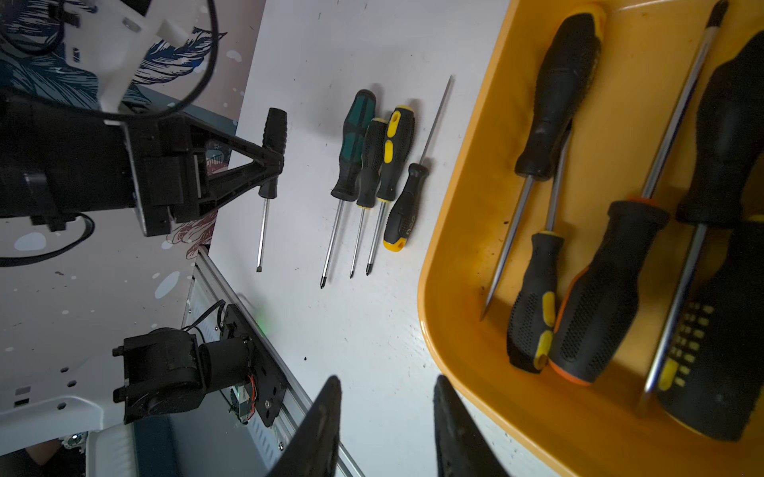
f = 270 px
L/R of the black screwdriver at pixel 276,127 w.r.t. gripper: Left
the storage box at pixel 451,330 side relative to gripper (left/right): Right
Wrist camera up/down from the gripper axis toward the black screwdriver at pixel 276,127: Up
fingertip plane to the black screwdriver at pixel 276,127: 168 mm
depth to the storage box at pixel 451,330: 177 mm
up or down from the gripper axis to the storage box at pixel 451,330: Down
